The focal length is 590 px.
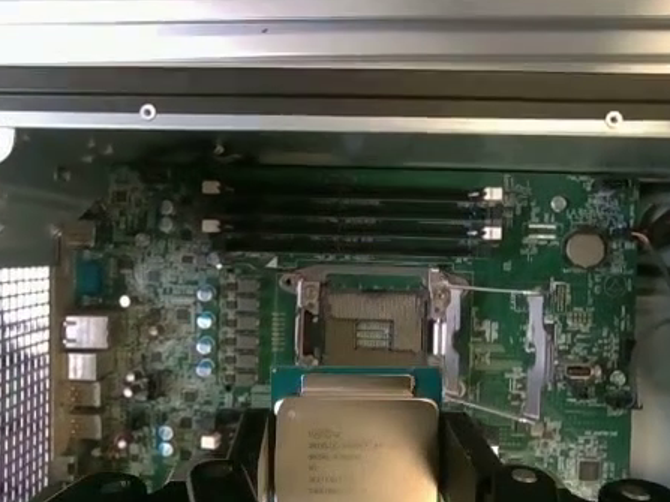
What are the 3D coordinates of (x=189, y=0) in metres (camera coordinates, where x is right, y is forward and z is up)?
(-0.087, 0.347, 0.149)

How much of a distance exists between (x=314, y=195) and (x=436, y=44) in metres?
0.118

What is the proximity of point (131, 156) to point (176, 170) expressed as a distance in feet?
0.094

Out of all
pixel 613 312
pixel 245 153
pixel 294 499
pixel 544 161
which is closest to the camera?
pixel 294 499

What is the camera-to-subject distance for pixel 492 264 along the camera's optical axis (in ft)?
1.070

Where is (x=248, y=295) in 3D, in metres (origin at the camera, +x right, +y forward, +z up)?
(-0.048, 0.320, -0.025)

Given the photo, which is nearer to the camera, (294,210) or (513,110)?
(513,110)

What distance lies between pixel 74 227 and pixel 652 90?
260 millimetres

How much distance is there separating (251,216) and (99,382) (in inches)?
4.75

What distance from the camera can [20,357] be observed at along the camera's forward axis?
25.4 cm

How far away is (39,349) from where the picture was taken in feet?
0.903

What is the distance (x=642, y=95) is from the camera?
17.6 cm

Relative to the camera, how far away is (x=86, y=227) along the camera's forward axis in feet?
0.995

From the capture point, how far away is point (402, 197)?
0.323 metres

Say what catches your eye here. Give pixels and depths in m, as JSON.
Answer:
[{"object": "small flat square cpu", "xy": [355, 472], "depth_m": 0.135}, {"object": "green motherboard", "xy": [579, 346], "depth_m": 0.327}]

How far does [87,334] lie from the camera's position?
0.971 ft

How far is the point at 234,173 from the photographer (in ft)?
1.036

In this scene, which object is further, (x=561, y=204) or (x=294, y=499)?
(x=561, y=204)
